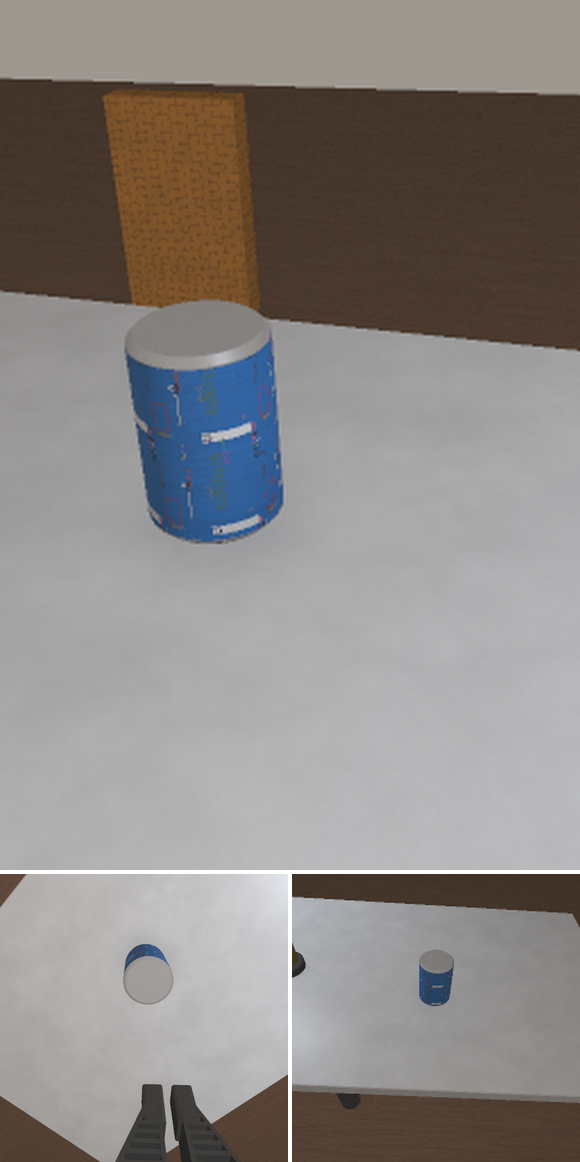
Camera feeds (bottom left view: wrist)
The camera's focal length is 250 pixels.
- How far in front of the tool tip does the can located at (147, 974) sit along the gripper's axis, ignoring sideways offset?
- Roughly 24.5 centimetres ahead of the tips.
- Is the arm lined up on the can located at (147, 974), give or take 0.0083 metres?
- No.
